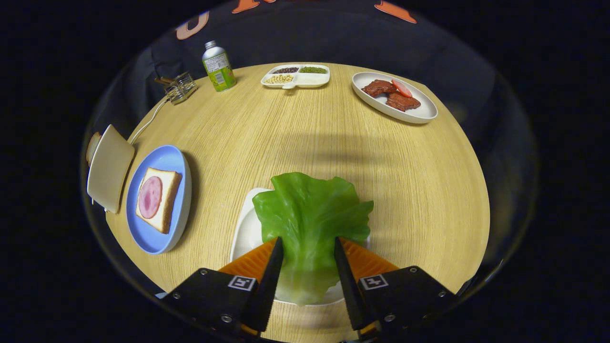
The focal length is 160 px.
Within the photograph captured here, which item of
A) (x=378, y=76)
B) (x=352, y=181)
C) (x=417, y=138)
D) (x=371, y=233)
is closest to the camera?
(x=371, y=233)

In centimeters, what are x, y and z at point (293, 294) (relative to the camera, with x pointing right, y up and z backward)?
(-1.5, -12.4, -10.4)

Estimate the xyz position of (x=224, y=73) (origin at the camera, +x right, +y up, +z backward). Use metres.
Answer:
(-0.210, 0.297, -0.256)

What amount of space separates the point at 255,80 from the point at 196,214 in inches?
15.05

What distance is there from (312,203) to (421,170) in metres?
0.172

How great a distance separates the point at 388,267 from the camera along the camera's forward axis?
8.0 centimetres

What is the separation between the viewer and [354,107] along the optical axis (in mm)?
243

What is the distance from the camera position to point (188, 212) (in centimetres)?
14.9

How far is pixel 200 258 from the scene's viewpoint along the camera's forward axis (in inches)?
5.46

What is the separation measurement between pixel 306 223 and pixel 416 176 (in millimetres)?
166

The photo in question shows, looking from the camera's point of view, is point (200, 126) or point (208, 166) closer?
point (208, 166)

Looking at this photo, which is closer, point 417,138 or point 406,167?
point 406,167

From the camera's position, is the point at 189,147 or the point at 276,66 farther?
the point at 276,66

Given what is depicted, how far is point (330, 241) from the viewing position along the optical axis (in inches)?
5.08

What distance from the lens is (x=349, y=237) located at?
13.5 centimetres

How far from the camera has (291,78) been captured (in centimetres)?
28.3

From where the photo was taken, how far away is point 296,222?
5.11 inches

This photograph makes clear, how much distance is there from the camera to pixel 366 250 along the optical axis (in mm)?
110

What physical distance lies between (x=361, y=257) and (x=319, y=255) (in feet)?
0.124

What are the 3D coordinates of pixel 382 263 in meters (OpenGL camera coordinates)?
(0.052, -0.070, -0.087)

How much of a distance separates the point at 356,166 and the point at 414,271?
0.154 meters

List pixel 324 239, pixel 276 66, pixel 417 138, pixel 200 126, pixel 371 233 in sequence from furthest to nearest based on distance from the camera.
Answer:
pixel 276 66 > pixel 200 126 > pixel 417 138 > pixel 371 233 > pixel 324 239

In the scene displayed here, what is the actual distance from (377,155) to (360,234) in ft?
0.404
